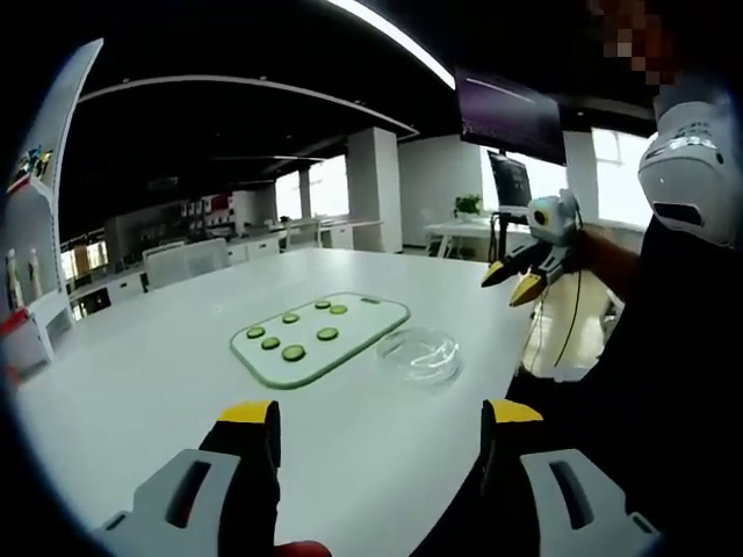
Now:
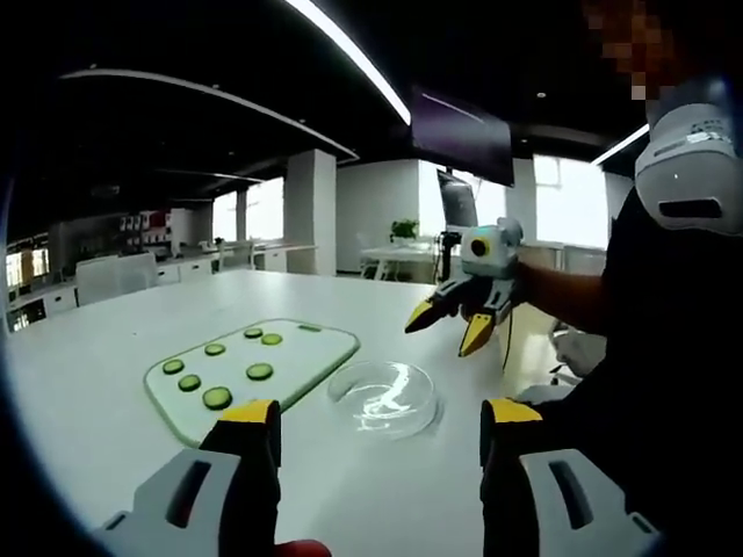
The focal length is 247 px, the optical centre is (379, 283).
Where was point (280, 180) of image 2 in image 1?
[342, 158]
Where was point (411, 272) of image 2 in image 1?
[474, 247]
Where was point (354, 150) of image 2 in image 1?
[413, 125]
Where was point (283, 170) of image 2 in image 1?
[344, 148]
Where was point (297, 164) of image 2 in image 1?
[357, 142]
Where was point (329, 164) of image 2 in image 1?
[389, 141]
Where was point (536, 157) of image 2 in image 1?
[595, 130]
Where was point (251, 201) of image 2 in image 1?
[314, 179]
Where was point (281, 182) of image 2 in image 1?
[343, 160]
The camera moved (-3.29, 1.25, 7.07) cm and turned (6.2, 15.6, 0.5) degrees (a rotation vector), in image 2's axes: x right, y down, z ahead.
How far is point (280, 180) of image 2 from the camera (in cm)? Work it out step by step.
Same point in image 1: (342, 158)
Lens distortion: too large to triangulate
Estimated depth: about 502.2 cm
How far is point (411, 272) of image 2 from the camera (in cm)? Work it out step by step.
Same point in image 1: (474, 247)
Lens distortion: small
With the camera's turn undone = (474, 247) rotated by (-6.2, -15.6, -0.5) degrees = (402, 275)
Disparity in x = 402 - 411 = -9 px, too small to triangulate
Estimated depth: about 277.7 cm
